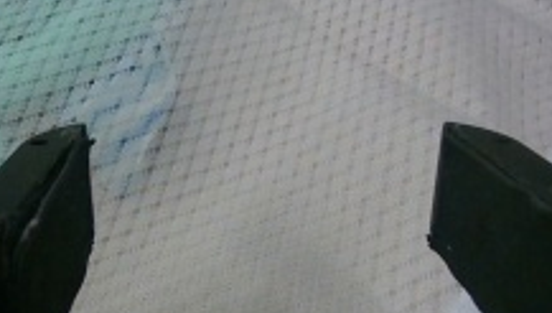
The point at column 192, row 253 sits 7.1 inches from the camera.
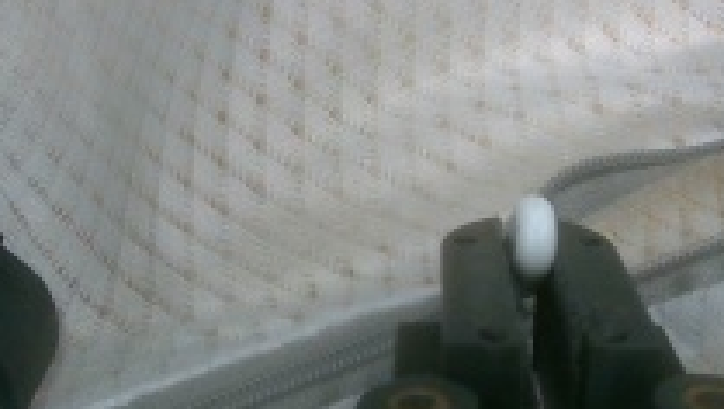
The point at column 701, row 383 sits 2.6 inches from the camera.
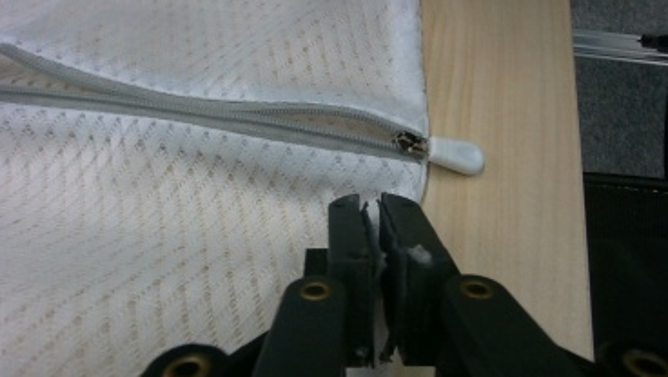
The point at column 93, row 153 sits 5.2 inches from the camera.
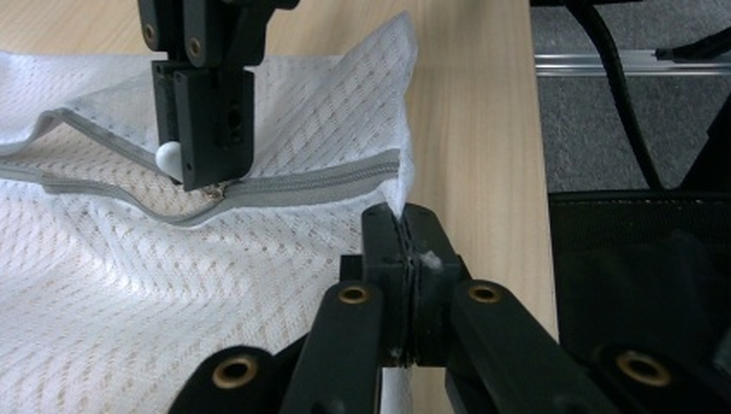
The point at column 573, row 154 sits 32.8 inches from the camera.
